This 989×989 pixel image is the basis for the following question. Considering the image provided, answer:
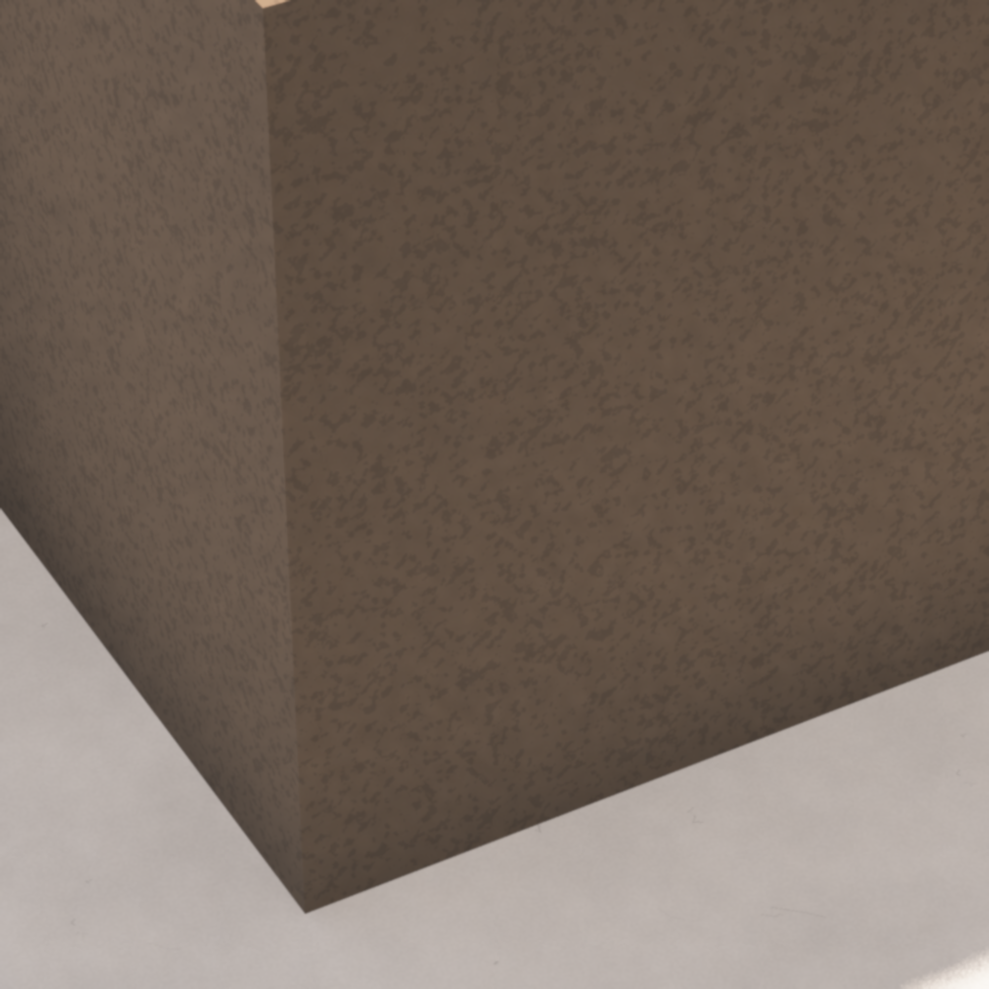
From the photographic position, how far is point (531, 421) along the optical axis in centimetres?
79.0

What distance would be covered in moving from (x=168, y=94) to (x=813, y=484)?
17.2cm

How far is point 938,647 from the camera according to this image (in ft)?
2.930

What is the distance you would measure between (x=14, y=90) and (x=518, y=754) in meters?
0.176

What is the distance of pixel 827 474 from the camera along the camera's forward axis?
2.765 feet

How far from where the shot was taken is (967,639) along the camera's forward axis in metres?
0.897

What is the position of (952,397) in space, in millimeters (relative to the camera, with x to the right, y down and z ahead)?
(98, -21, 849)

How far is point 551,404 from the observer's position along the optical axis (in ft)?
2.593

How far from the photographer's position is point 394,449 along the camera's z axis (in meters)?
0.776

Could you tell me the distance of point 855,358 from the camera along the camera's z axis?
82.7 centimetres

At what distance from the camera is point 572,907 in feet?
2.747

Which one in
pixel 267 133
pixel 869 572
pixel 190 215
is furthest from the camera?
pixel 869 572

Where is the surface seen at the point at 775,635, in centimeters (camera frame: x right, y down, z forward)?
(6.1, 3.1, 86.3)

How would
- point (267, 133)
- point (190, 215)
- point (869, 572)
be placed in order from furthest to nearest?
point (869, 572) > point (190, 215) > point (267, 133)

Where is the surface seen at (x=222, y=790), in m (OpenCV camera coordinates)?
(-0.059, 0.064, 0.861)

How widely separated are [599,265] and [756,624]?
115 millimetres

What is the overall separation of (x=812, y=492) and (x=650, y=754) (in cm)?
6.9

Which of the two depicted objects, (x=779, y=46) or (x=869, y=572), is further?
(x=869, y=572)

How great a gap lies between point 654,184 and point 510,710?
125 millimetres

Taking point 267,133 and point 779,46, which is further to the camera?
point 779,46

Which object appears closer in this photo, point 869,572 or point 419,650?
point 419,650

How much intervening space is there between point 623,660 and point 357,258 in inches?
5.39

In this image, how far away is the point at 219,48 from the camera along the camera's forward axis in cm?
72.6
